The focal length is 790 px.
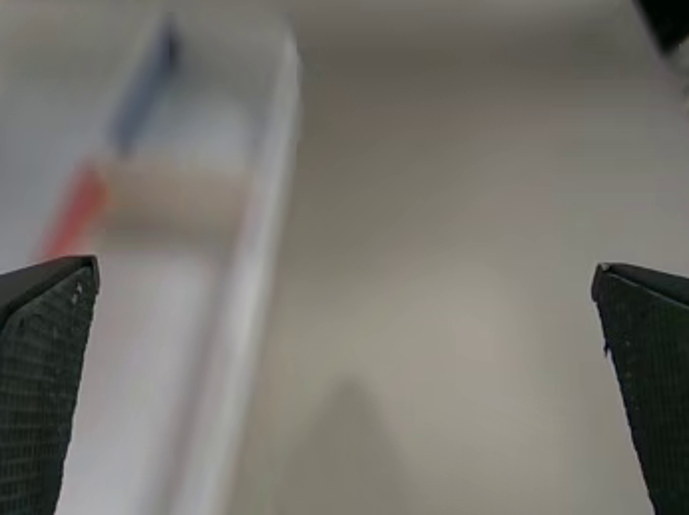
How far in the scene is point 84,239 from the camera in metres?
0.188

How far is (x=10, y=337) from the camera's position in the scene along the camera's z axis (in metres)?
0.072

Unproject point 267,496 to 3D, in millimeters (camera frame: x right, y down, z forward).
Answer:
(-15, 46, 152)

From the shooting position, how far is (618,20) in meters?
0.285

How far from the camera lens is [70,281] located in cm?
9.3

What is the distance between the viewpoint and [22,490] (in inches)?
2.91

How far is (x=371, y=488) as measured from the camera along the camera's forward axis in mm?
154

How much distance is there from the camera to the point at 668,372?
87 millimetres

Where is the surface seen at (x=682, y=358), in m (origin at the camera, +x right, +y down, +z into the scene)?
(0.035, 0.011, 0.084)

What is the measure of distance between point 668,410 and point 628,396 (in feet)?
0.038

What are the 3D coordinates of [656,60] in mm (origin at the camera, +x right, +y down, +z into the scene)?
(105, -67, 270)

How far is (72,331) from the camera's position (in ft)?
0.307

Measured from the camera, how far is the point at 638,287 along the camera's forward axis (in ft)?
0.315
